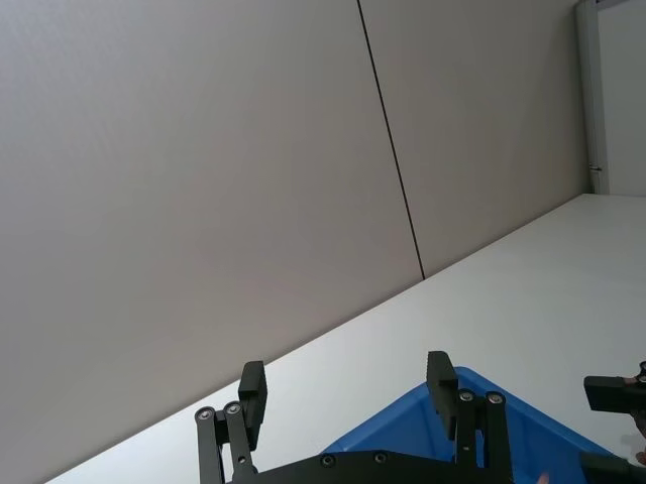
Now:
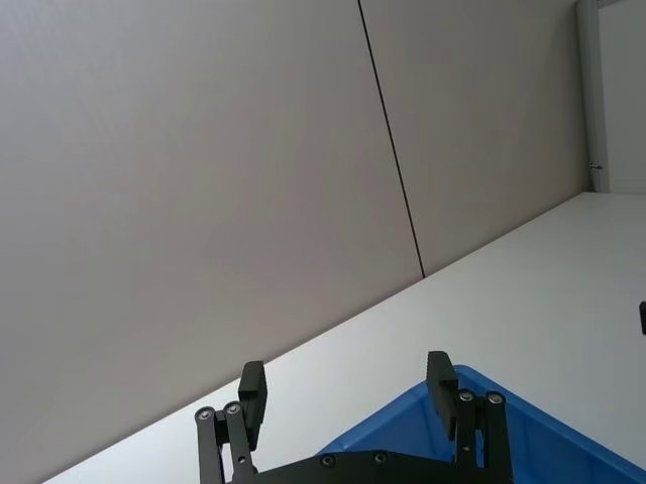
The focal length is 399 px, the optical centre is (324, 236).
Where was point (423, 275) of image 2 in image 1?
[423, 277]
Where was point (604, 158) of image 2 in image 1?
[604, 160]
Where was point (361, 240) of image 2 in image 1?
[362, 241]
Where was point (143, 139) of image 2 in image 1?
[145, 141]
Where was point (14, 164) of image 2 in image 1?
[17, 166]
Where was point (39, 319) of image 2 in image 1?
[41, 319]
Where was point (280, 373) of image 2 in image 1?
[281, 373]
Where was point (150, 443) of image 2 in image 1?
[151, 443]
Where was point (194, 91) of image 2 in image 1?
[195, 93]
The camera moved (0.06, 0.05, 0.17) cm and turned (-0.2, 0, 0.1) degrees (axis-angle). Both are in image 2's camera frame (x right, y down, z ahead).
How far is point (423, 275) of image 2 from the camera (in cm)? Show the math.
In image 1: (423, 277)
Lens distortion: small
Without the rotation = (423, 277) rotated by (0.2, 0, -0.1) degrees = (423, 275)
Disparity in x = 423 - 423 = 0 px, too small to triangulate
Estimated depth: about 66.3 cm
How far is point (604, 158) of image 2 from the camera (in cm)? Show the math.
In image 1: (604, 160)
Lens distortion: small
Without the rotation = (604, 160) rotated by (0.2, 0, -0.1) degrees = (604, 158)
Disparity in x = 604 - 604 = 0 px, too small to triangulate
Estimated depth: about 73.7 cm
